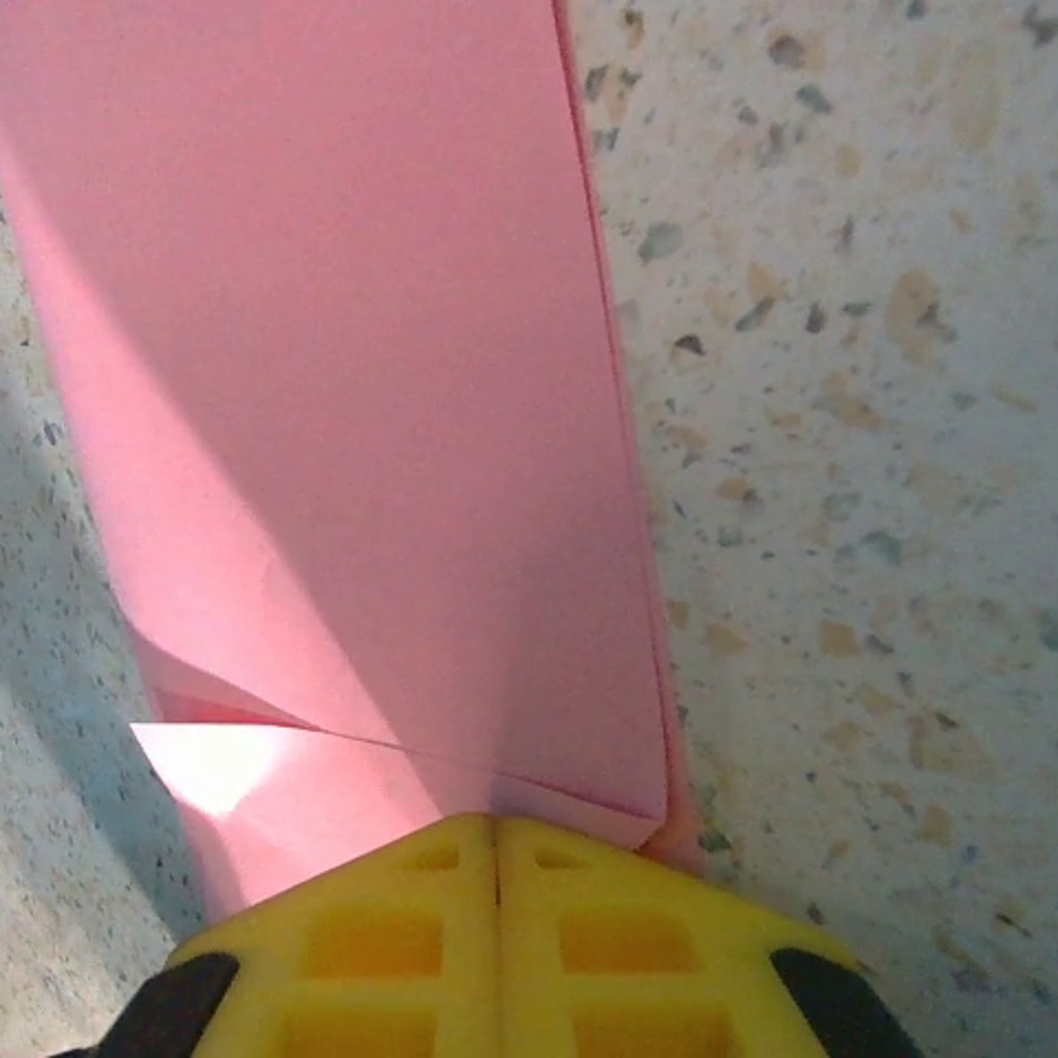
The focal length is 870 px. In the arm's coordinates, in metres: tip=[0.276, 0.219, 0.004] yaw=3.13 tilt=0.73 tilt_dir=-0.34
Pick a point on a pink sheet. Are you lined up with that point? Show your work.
Pink sheet: pixel (303, 219)
Spot straight below the gripper: (507, 855)
Error right in the picture ≈ -0.026 m
Error up in the picture ≈ 0.067 m
Picture right, in the arm's axes = (cos(yaw), sin(yaw)) = (cos(3.13), sin(3.13)) = (-1.000, 0.012)
Picture up, in the arm's axes = (-sin(yaw), cos(yaw)) = (-0.012, -1.000)
Move = error right × picture right + error up × picture up = -0.026 × (-1.000, 0.012) + 0.067 × (-0.012, -1.000) = (0.025, -0.067) m
New position = tip + move = (0.276, 0.219) + (0.025, -0.067) = (0.301, 0.152) m
Distance to move = √(0.025² + (-0.067)²) = 0.072 m
Lined up (within 0.02 m)? 0.072 ≥ 0.02, so no
